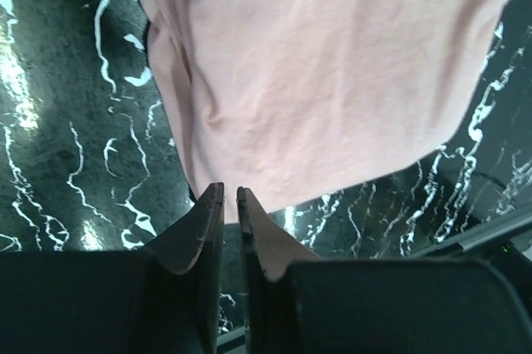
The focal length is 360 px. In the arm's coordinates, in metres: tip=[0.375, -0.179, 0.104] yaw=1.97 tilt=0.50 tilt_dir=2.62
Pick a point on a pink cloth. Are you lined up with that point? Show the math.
Pink cloth: pixel (318, 47)
Going straight down, the gripper lands at: (176, 107)
Gap right in the picture ≈ 0.074 m
Gap up in the picture ≈ 0.036 m
Picture right, in the arm's axes = (cos(yaw), sin(yaw)) = (cos(1.97), sin(1.97)) = (-0.389, 0.921)
Picture up, in the arm's axes = (-sin(yaw), cos(yaw)) = (-0.921, -0.389)
Move = gap right · picture right + gap up · picture up = 0.074 · (-0.389, 0.921) + 0.036 · (-0.921, -0.389) = (-0.062, 0.054) m
Goal = tip + move = (0.375, -0.179) + (-0.062, 0.054) = (0.313, -0.125) m
Distance to move = √((-0.062)² + 0.054²) = 0.082 m
Lined up (within 0.02 m)? 0.082 ≥ 0.02, so no
